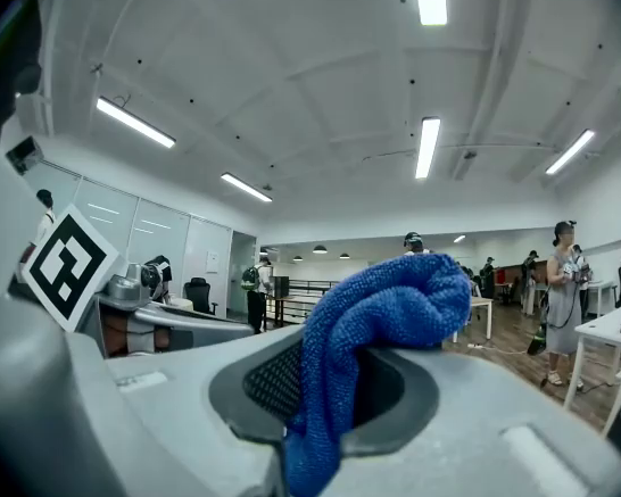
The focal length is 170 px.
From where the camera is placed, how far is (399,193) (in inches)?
137.39

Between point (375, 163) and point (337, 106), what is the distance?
151.1 centimetres

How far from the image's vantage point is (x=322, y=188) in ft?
14.33

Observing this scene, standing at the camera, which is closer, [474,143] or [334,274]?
[474,143]

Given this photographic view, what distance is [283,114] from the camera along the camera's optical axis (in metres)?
2.33

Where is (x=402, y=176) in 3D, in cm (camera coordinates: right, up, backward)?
(210.2, 165.8, -342.6)

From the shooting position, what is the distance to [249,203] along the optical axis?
15.496 feet

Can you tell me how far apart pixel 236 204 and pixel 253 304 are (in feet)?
8.55

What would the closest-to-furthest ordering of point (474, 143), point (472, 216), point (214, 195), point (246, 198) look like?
point (474, 143) → point (472, 216) → point (214, 195) → point (246, 198)

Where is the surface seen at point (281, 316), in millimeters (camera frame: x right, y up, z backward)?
(-689, -1592, -3873)

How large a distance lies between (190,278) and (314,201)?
3.42 metres

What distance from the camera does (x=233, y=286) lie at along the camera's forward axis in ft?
16.13

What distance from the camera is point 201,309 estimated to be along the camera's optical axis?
307.2 centimetres

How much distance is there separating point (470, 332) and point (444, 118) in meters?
4.03

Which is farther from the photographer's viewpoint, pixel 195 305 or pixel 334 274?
pixel 334 274

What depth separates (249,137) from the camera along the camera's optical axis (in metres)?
2.82

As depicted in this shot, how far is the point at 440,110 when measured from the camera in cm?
166.4

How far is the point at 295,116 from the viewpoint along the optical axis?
2.36 m

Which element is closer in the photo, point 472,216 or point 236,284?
point 472,216

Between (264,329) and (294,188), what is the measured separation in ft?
11.88

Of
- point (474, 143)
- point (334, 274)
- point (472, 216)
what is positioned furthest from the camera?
point (334, 274)

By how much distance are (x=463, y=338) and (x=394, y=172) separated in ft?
12.23

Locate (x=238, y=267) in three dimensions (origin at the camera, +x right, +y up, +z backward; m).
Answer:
(-2.146, -0.583, -4.941)
